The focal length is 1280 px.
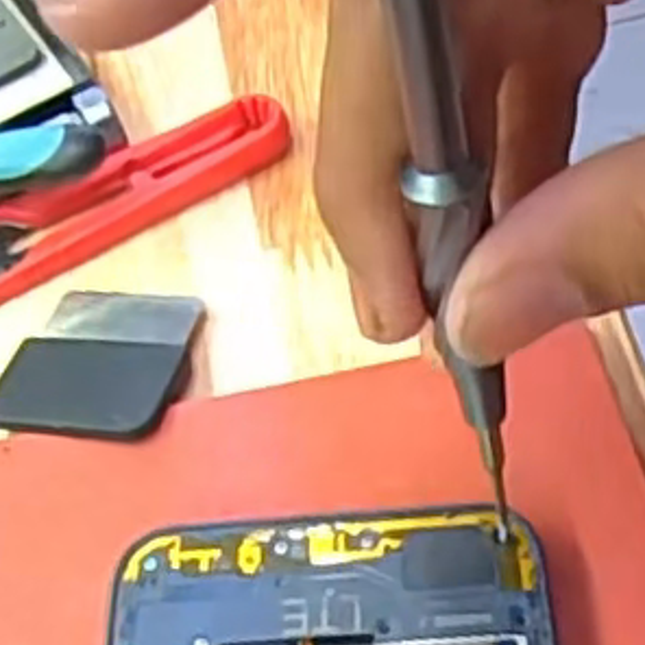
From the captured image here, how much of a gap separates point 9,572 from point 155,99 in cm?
13.6

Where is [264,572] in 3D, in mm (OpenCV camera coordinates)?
(-10, 44, 231)

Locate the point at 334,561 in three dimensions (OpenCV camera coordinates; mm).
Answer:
(2, 42, 232)

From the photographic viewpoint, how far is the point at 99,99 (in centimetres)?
30.5

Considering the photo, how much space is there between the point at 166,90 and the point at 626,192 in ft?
0.650

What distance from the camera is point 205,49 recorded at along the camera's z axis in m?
0.343

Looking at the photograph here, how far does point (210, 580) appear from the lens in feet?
0.757

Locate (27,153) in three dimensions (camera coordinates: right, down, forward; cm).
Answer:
(-6.6, -3.8, 28.7)

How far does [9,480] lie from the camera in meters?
0.258

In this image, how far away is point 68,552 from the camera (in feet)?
0.810

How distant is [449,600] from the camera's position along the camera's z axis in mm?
222

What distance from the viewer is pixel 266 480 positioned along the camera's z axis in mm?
249

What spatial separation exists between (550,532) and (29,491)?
101mm

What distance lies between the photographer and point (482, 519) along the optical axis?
9.09 inches

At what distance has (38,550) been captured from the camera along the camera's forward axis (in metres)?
0.248

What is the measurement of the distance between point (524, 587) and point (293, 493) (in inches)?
1.87
